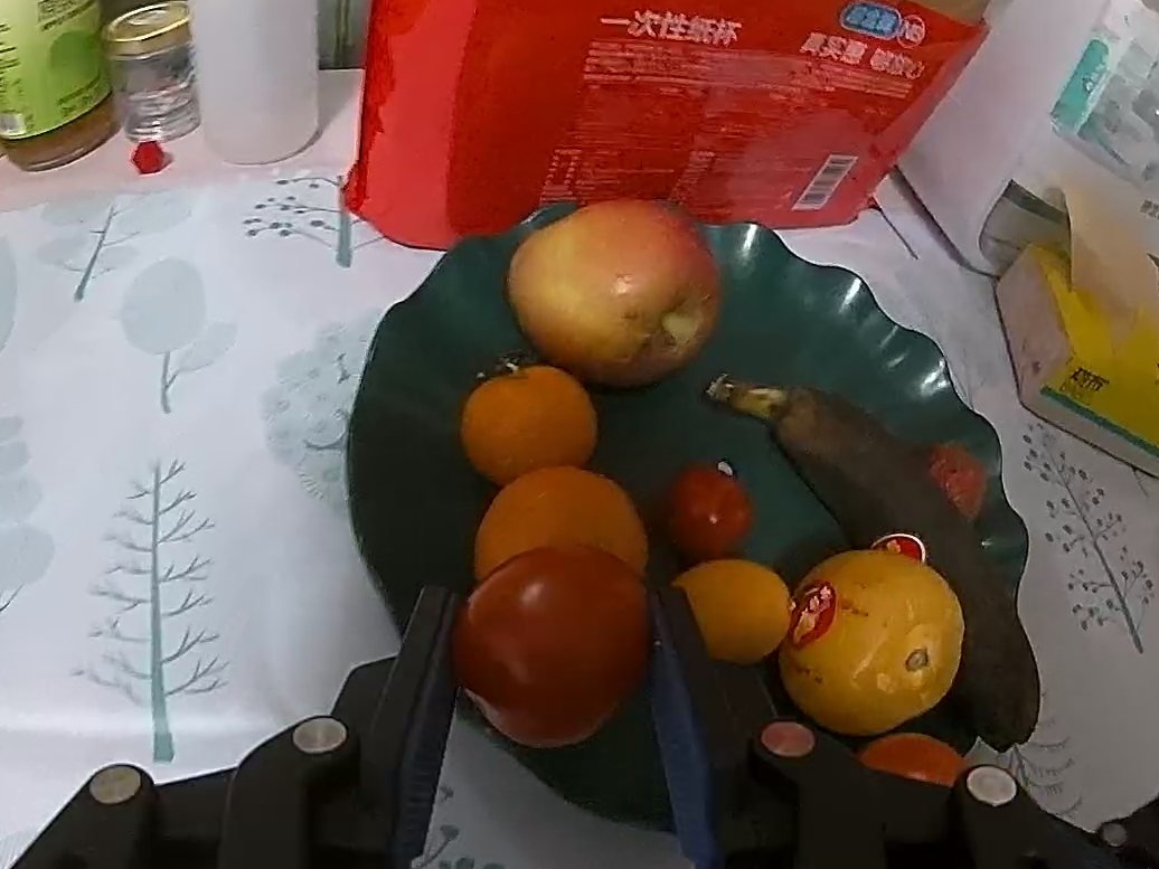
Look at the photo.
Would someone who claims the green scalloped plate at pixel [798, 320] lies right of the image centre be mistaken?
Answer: no
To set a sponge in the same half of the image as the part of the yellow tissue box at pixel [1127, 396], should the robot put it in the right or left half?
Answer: right
